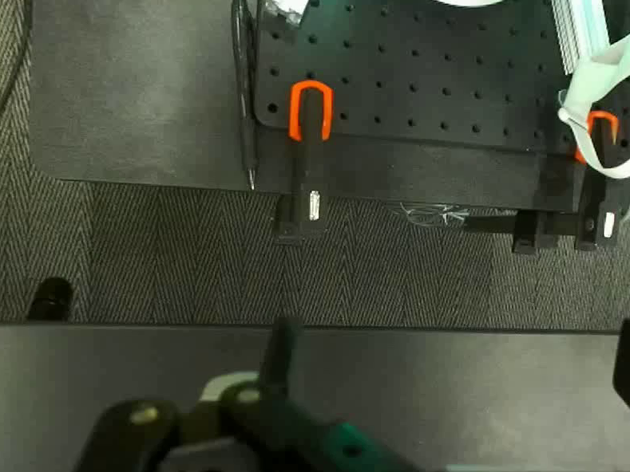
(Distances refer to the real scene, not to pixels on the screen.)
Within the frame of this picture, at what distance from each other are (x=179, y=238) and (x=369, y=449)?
43.33 inches

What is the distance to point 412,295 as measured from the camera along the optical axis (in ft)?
4.044

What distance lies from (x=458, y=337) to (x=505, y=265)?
0.849 metres

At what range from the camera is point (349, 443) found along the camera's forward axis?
3.61 inches

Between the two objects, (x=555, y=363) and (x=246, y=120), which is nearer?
(x=246, y=120)

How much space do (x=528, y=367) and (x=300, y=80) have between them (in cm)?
29.7

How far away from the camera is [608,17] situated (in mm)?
454

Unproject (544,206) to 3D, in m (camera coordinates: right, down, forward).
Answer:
(0.183, -0.024, 0.458)

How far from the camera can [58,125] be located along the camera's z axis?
408mm

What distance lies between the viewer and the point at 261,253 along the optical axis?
1.181 meters

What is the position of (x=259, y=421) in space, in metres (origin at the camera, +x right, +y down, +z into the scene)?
(-0.010, 0.034, 0.106)

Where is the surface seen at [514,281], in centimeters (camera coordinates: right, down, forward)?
(44.1, 10.0, 126.6)

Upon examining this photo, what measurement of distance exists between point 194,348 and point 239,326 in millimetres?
37

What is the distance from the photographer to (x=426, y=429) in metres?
0.469

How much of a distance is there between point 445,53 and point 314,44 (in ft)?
0.319

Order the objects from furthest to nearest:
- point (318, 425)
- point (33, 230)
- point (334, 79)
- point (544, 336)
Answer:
point (33, 230) → point (544, 336) → point (334, 79) → point (318, 425)

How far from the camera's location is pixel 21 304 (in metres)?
1.120

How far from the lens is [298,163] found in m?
0.410

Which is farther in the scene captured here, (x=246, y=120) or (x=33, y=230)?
(x=33, y=230)

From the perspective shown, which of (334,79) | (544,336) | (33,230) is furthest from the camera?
(33,230)

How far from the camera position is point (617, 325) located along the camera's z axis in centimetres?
130.9

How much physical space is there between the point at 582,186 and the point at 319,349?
247mm

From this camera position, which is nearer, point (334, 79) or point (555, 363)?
point (334, 79)
